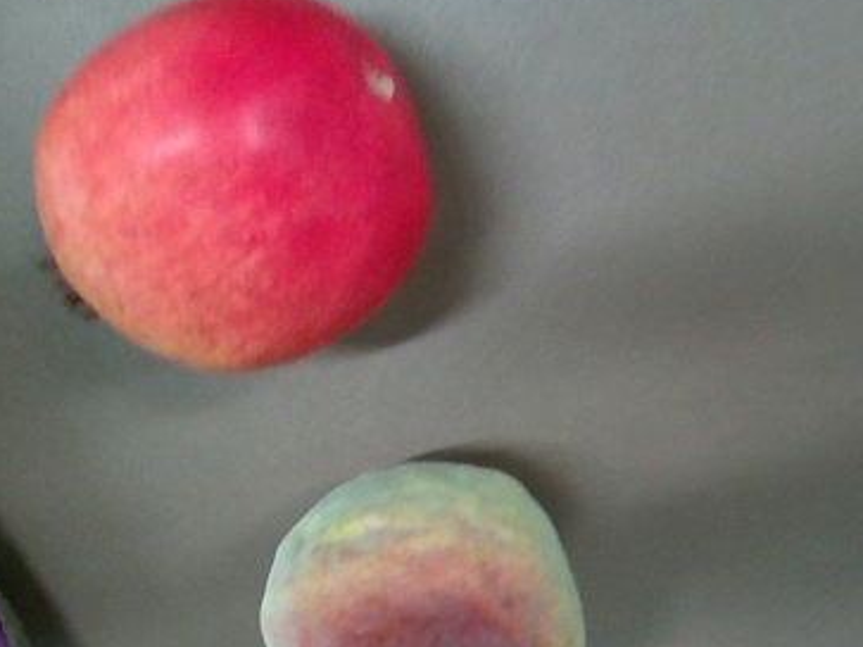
[INFO] line length the red fruit seen at (231, 174) to the peach seen at (421, 619) (mm): 92
[INFO] the red fruit seen at (231, 174) width estimate (mm): 73
[INFO] closer to viewer the red fruit seen at (231, 174) vs the peach seen at (421, 619): red fruit
